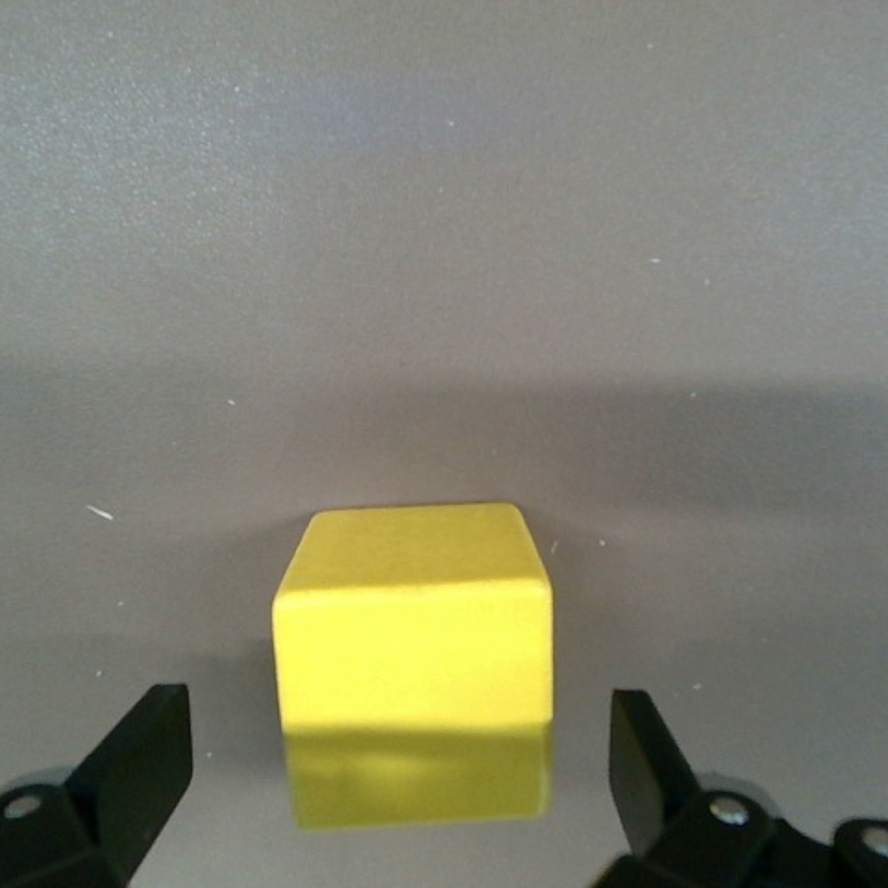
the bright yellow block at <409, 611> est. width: 50 millimeters.
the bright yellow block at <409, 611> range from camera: 127 millimeters.
